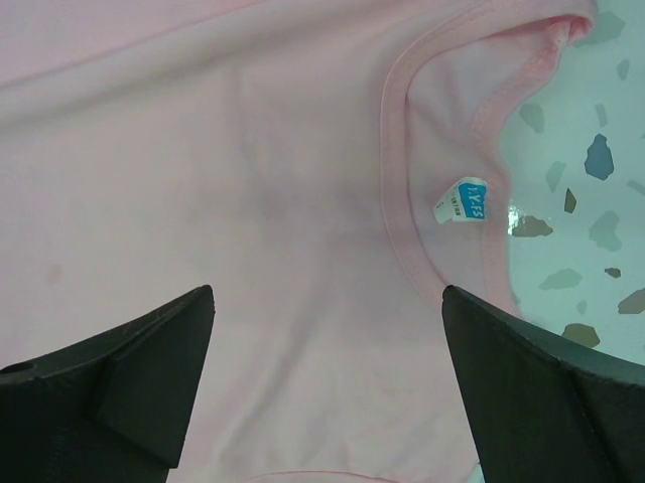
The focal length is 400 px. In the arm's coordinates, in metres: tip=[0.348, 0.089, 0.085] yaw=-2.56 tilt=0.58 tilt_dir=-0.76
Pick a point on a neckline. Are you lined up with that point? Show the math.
Neckline: pixel (395, 181)
Spot straight below the gripper: (348, 239)
Error right in the image ≈ 0.024 m
Error up in the image ≈ 0.032 m
Image right, in the arm's axes = (cos(yaw), sin(yaw)) = (cos(-2.56), sin(-2.56)) = (-0.836, -0.549)
Image up, in the arm's axes = (-sin(yaw), cos(yaw)) = (0.549, -0.836)
Move = error right × image right + error up × image up = 0.024 × (-0.836, -0.549) + 0.032 × (0.549, -0.836) = (-0.002, -0.040) m
Target = tip + move = (0.348, 0.089) + (-0.002, -0.040) = (0.346, 0.049) m
Length of the move = √((-0.002)² + (-0.040)²) = 0.040 m
Lined up (within 0.02 m)? 0.040 ≥ 0.02, so no
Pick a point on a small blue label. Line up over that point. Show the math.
Small blue label: pixel (464, 201)
Spot straight below the gripper: (348, 239)
Error right in the image ≈ 0.059 m
Error up in the image ≈ 0.023 m
Image right, in the arm's axes = (cos(yaw), sin(yaw)) = (cos(-2.56), sin(-2.56)) = (-0.836, -0.549)
Image up, in the arm's axes = (-sin(yaw), cos(yaw)) = (0.549, -0.836)
Move = error right × image right + error up × image up = 0.059 × (-0.836, -0.549) + 0.023 × (0.549, -0.836) = (-0.037, -0.052) m
Target = tip + move = (0.348, 0.089) + (-0.037, -0.052) = (0.311, 0.037) m
Length of the move = √((-0.037)² + (-0.052)²) = 0.064 m
Already lined up (within 0.02 m)? 0.064 ≥ 0.02, so no
